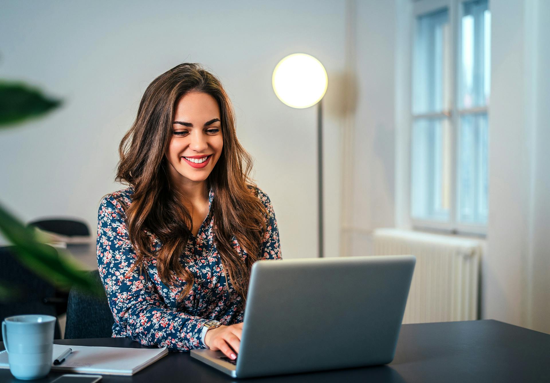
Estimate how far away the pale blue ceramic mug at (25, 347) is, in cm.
92.7
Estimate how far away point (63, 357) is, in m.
1.030
